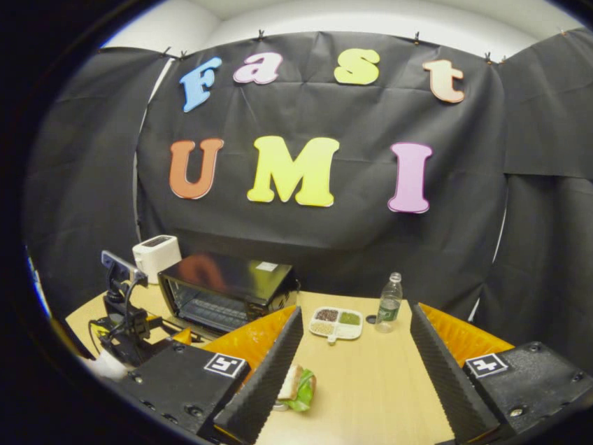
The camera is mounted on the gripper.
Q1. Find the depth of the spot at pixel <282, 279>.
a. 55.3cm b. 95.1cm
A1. a.

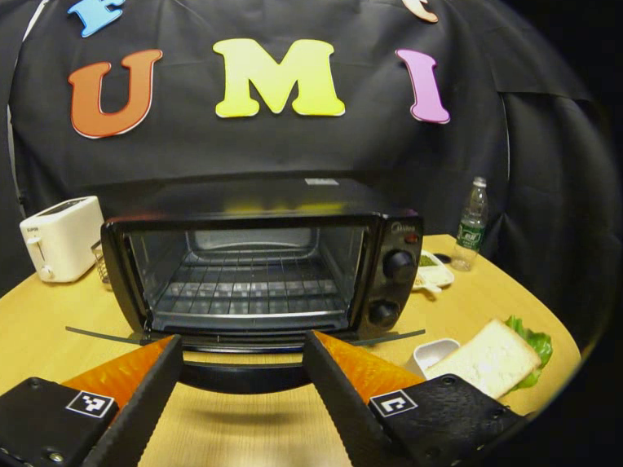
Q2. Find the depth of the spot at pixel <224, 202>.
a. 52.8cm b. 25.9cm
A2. b.

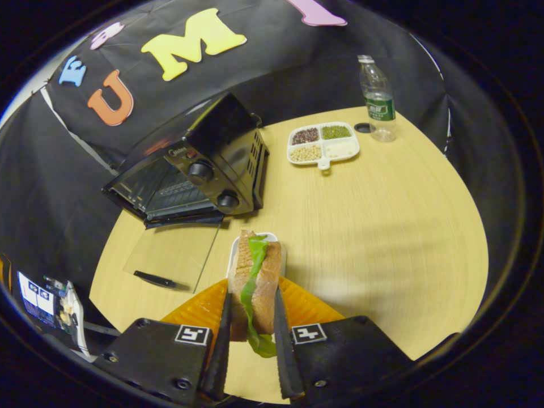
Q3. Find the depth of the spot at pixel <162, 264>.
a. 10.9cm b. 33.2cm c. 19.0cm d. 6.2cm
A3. b.

